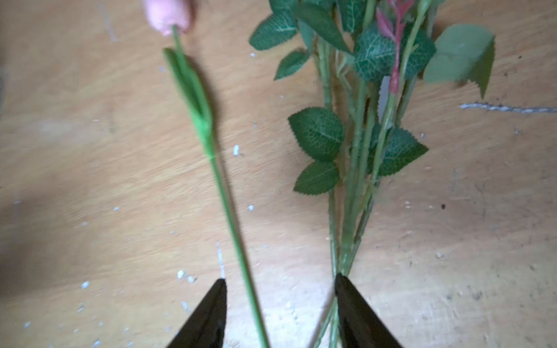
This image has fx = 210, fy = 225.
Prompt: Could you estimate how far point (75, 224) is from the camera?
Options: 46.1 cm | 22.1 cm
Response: 22.1 cm

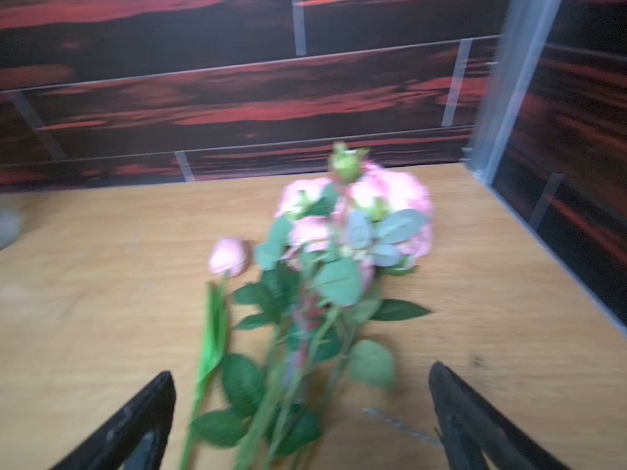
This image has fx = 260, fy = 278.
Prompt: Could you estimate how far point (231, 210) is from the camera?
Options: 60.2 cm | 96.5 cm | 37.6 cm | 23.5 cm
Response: 37.6 cm

